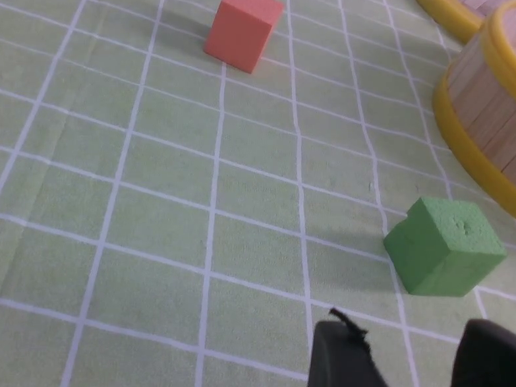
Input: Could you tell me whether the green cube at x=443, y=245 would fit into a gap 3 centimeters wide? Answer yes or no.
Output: no
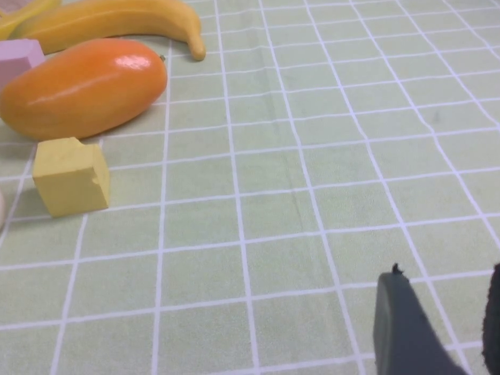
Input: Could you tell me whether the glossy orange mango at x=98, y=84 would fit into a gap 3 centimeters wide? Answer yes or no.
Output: no
